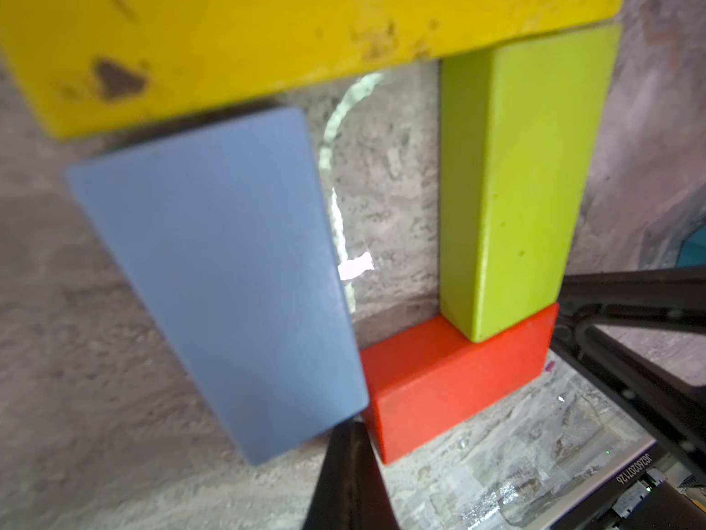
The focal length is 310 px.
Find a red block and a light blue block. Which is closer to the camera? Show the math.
Red block: pixel (451, 387), depth ≈ 8.2 cm
Light blue block: pixel (220, 279), depth ≈ 4.5 cm
Depths: 4.5 < 8.2
Closer to the camera: light blue block
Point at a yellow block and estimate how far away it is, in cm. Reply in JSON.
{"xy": [248, 52], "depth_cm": 3.6}
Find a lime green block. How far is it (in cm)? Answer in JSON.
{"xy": [516, 184], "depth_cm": 6.1}
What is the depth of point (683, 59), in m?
0.088
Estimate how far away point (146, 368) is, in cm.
6.2
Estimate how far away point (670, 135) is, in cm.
10.1
